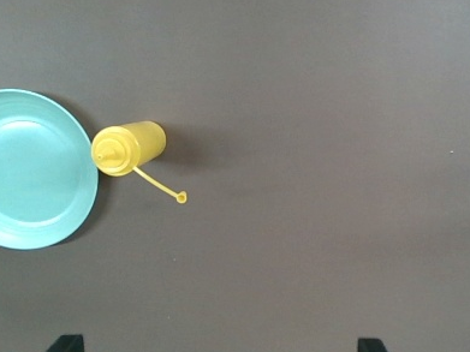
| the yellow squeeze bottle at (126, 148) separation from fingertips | 30.5 cm |
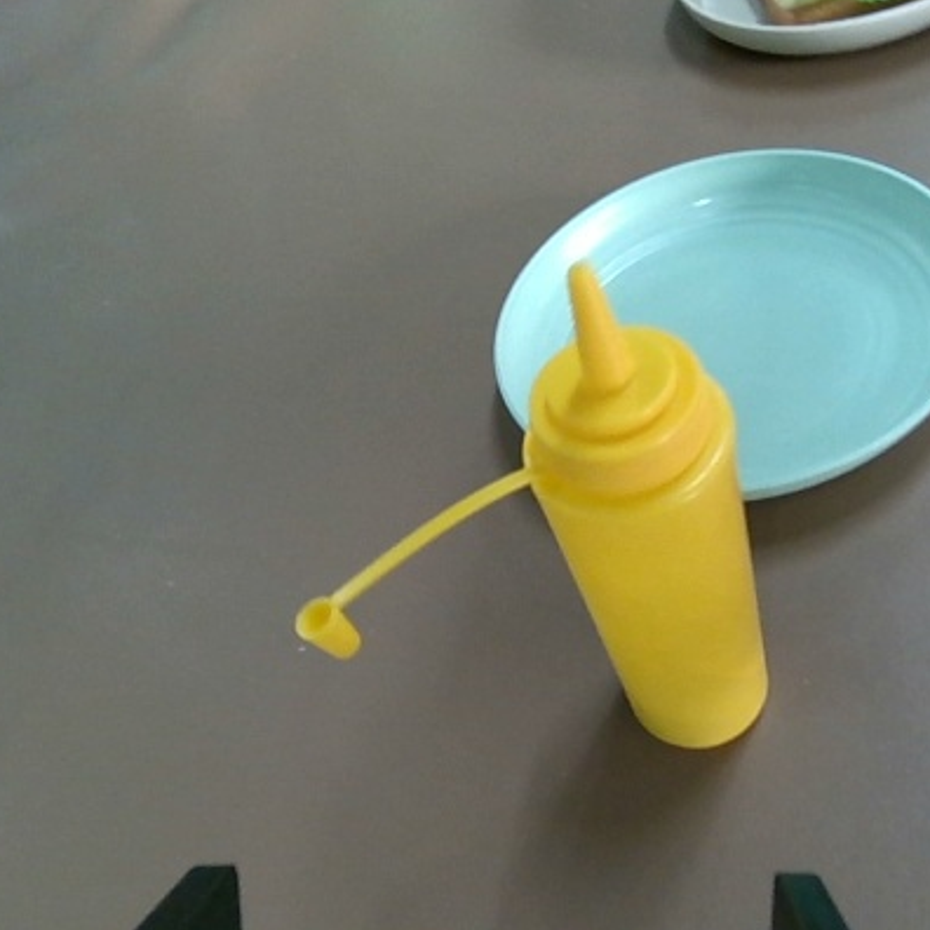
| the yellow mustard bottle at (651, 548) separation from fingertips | 7.8 cm |
